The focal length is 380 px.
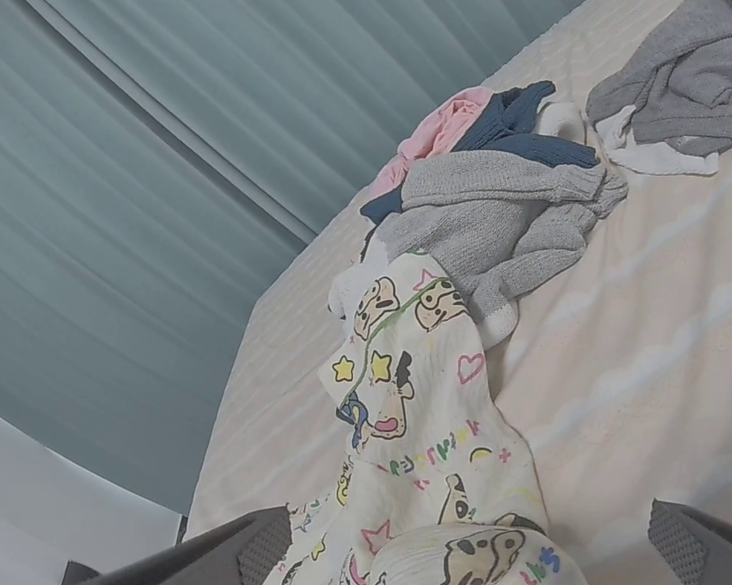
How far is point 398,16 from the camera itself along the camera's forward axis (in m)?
1.056

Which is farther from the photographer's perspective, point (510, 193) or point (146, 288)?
point (146, 288)

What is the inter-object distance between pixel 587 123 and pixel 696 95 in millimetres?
145

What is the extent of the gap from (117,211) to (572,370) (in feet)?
4.788

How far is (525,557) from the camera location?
0.443ft

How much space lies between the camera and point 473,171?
30.1 centimetres

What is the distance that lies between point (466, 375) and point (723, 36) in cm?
35.8

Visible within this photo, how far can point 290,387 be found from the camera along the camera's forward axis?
1.886 ft

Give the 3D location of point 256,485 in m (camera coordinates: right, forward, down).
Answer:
(-0.152, 0.473, 0.246)

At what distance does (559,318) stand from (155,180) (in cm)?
133.2

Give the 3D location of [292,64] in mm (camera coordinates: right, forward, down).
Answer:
(-248, 1102, -686)

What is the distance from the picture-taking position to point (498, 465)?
193 millimetres

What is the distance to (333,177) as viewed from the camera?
1.259 m

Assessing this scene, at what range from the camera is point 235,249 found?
4.387ft

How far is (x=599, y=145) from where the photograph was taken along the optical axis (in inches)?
12.63

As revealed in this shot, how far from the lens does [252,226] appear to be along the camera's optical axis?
130.3 centimetres

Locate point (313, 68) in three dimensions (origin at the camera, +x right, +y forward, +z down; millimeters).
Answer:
(-183, 1112, -680)

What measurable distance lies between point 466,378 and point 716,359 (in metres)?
0.146

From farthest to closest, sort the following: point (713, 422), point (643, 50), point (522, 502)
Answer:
point (643, 50), point (522, 502), point (713, 422)

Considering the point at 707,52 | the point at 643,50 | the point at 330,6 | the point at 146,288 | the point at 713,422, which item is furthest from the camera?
the point at 146,288

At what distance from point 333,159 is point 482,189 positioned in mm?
1025

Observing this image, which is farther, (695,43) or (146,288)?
(146,288)

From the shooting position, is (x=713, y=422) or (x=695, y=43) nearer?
(x=713, y=422)
